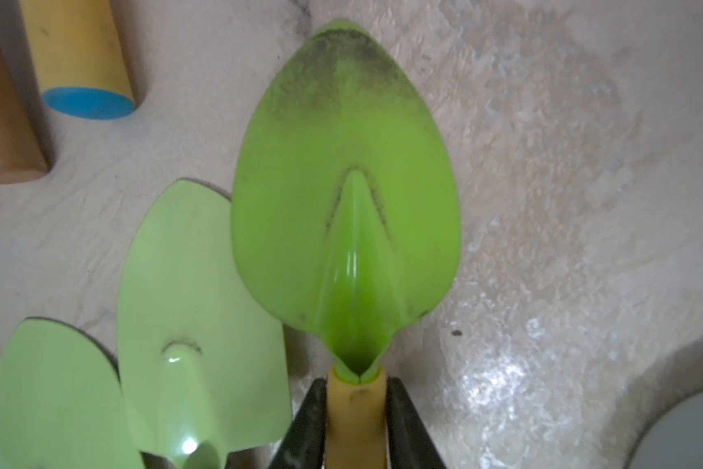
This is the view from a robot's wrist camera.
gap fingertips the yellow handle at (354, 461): 0.8 inches
